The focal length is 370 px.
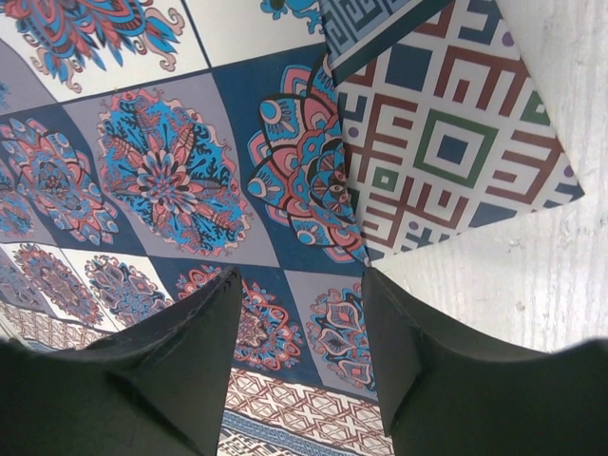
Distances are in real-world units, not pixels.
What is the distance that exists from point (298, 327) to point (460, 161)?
153 millimetres

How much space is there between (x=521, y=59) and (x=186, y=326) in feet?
0.407

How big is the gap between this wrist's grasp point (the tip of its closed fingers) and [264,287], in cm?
9.2

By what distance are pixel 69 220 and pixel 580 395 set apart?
33.9 centimetres

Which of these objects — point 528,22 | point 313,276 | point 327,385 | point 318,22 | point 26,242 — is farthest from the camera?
point 26,242

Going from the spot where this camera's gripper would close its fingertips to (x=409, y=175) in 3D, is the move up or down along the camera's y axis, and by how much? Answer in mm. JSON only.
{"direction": "up", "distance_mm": 40}

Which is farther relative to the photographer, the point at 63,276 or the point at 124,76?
the point at 63,276

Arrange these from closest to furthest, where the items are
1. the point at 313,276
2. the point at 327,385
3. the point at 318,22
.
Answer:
1. the point at 318,22
2. the point at 313,276
3. the point at 327,385

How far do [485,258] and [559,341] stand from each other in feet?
0.179

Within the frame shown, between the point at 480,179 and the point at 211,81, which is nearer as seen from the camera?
the point at 480,179

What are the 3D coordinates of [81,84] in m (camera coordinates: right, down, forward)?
(-0.122, -0.080, 0.199)

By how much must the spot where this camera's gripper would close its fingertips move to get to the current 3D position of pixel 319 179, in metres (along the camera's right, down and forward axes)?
(0.008, -0.041, 0.021)

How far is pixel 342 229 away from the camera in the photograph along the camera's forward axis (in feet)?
0.594

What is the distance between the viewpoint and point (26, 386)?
0.127 ft

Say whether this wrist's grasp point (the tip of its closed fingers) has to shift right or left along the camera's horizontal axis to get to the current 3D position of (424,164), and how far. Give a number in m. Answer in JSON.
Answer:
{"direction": "right", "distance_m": 0.048}

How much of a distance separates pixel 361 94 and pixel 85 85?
6.06 inches

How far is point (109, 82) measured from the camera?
0.189 metres

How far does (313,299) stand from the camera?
0.733 feet

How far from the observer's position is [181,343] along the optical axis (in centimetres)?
7.6

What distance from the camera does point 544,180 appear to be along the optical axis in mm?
131

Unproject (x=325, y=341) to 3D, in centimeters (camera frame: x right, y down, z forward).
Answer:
(1.3, 7.2, 24.2)

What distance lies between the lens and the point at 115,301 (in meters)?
0.346

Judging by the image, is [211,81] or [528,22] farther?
[211,81]

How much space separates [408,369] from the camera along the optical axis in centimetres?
8.2

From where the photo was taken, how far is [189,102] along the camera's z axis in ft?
0.578

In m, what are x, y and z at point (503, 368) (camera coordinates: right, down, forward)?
(0.024, 0.016, 0.043)

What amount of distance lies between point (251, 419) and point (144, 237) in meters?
0.227
